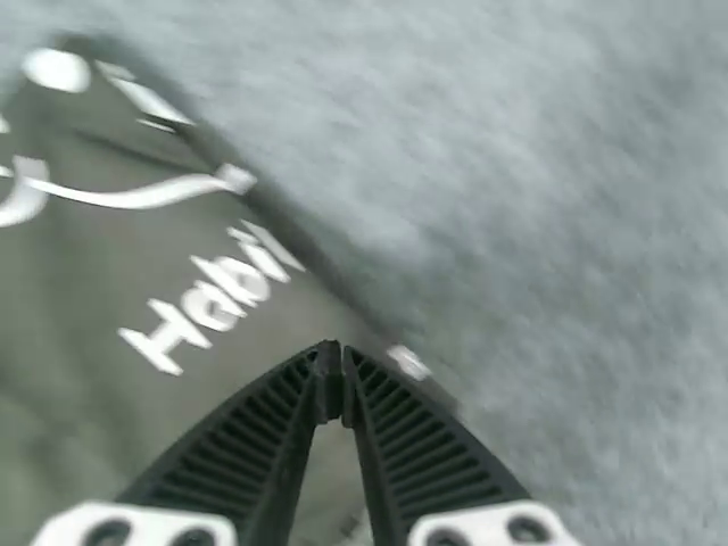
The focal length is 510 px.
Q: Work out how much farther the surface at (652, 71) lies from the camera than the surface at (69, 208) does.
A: 22 millimeters
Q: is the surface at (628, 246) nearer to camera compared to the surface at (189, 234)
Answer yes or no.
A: no
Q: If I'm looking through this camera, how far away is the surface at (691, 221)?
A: 185 millimeters
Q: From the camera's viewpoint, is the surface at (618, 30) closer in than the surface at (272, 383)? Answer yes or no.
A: no
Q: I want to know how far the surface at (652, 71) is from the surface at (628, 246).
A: 59 millimeters
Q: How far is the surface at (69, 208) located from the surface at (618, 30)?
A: 179 millimeters
